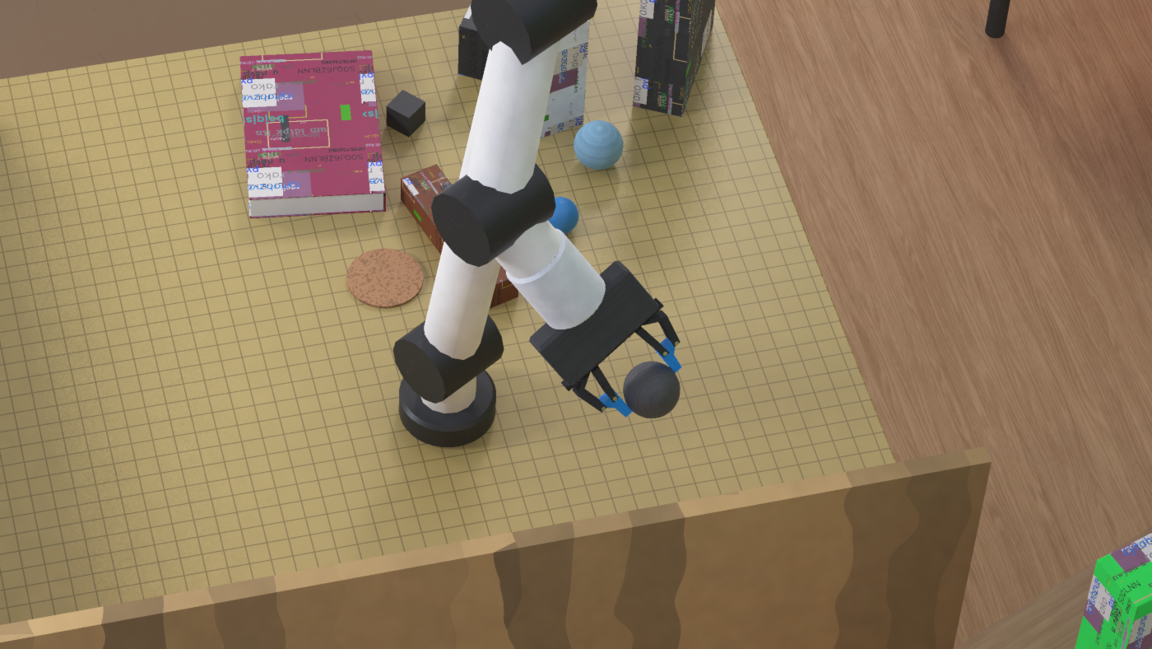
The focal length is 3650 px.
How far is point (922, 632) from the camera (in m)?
3.840
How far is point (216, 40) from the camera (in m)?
4.773
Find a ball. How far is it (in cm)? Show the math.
Location: (651, 389)
Edge pixels: (623, 389), (680, 389)
Apparent size = 680 - 623 = 57 px
Real size ~ 5.6 cm
Distance from the camera = focal length * real size / apparent size = 3650 * 5.6 / 57 = 358.6 cm
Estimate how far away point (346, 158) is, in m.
4.148
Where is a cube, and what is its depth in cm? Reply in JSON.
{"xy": [406, 113], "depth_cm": 419.7}
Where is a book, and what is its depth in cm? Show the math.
Location: (312, 134)
Edge pixels: (244, 138), (379, 129)
Apparent size = sqrt((379 - 244)**2 + (138 - 129)**2) = 135 px
Real size ~ 15.4 cm
Distance from the camera = focal length * real size / apparent size = 3650 * 15.4 / 135 = 416.4 cm
